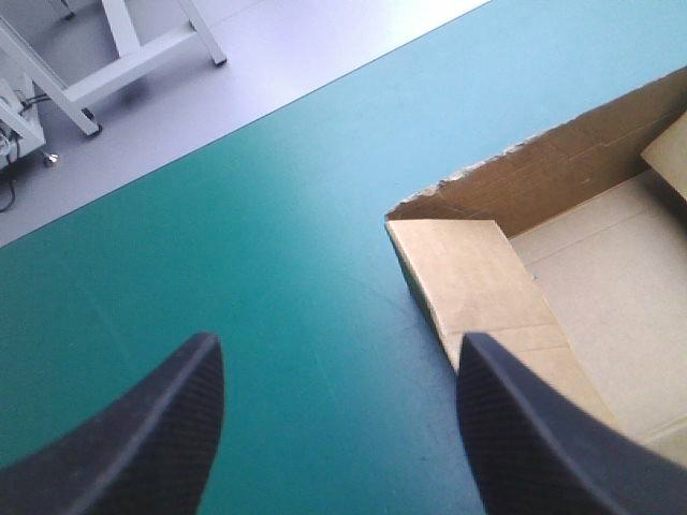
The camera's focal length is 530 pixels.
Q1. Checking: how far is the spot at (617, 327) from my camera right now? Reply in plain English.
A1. It's 391 mm away.

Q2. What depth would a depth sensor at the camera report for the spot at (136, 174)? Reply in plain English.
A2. Maybe 1891 mm.

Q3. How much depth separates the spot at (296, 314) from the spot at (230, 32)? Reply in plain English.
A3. The gap is 1717 mm.

